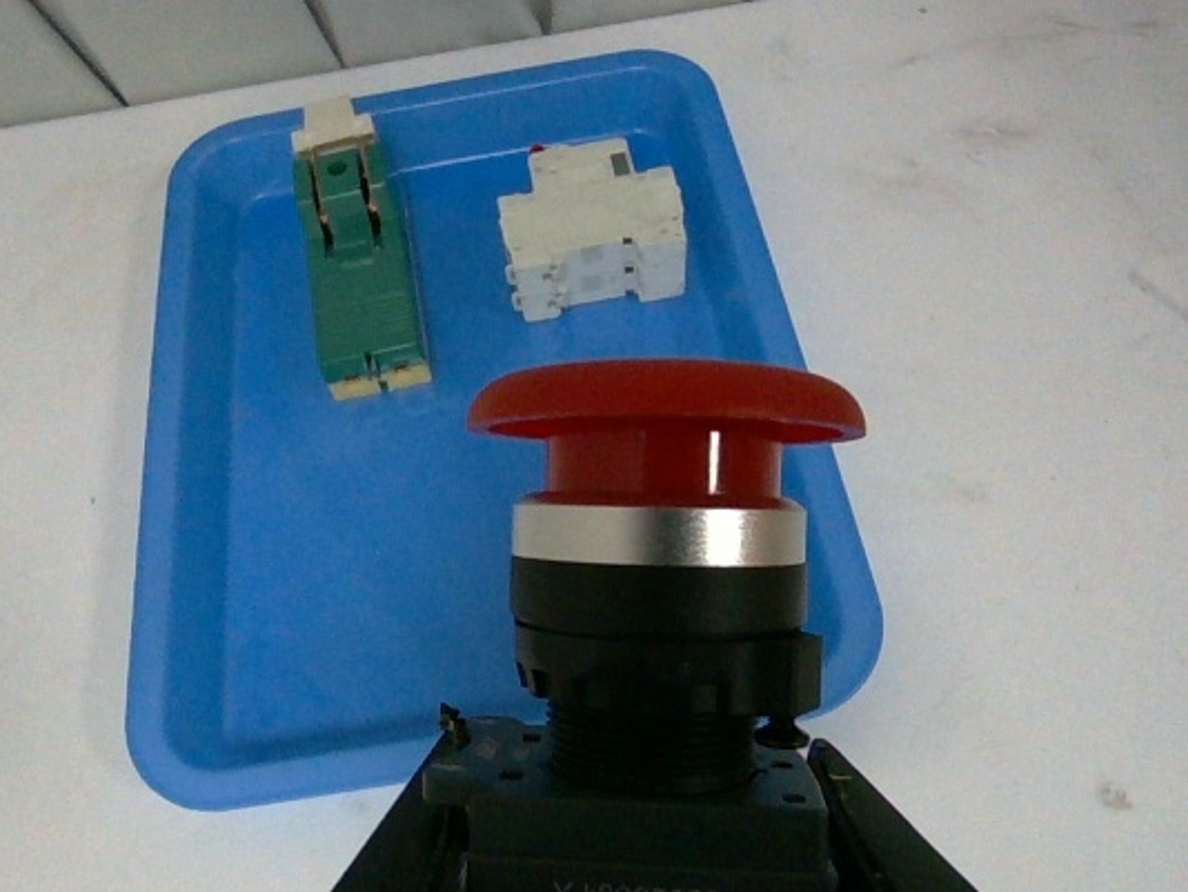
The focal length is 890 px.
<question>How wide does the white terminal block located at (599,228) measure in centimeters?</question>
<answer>about 7.4cm</answer>
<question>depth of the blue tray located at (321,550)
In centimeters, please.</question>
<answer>about 36.2cm</answer>
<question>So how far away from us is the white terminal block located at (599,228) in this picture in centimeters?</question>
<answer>about 37.0cm</answer>
